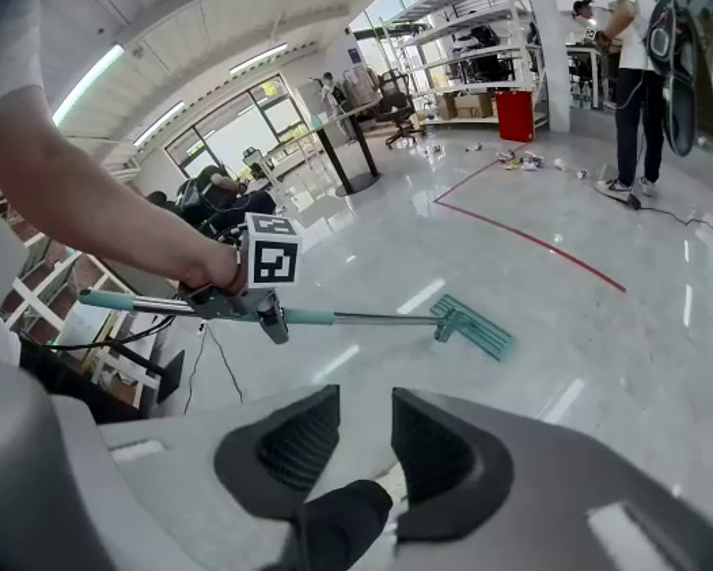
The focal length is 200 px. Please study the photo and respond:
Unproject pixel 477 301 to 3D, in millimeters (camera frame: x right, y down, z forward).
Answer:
(470, 58, 727)

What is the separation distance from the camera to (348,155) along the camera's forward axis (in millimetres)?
2910

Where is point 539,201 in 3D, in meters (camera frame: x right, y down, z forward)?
(1.030, -0.485, 0.883)

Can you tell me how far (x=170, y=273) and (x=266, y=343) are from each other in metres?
0.99

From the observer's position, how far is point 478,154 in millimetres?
1483

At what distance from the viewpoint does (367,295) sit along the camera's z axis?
995mm

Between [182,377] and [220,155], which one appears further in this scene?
[220,155]

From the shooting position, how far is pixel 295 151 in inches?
157.13

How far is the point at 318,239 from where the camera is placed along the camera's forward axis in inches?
62.06

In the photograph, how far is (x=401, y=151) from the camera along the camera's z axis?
224.1cm

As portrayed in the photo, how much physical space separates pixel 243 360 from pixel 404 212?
1371 mm

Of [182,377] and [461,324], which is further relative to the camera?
[182,377]

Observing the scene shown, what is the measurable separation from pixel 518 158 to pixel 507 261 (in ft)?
3.94

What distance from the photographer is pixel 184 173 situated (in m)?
3.73

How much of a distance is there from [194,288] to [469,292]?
856 millimetres

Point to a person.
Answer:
[630, 67]

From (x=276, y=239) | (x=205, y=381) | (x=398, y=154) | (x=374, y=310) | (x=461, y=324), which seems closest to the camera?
(x=276, y=239)

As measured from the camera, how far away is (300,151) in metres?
3.74
